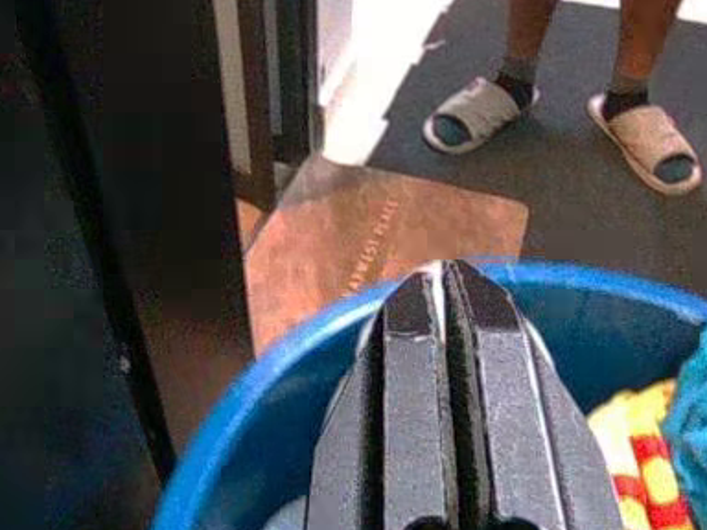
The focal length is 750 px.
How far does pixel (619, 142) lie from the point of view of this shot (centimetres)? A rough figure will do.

134

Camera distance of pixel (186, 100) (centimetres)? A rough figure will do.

31

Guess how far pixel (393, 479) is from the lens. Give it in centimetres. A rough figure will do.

7

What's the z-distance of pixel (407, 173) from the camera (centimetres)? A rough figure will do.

129

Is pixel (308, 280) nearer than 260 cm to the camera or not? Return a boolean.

True

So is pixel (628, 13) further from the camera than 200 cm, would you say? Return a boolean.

False

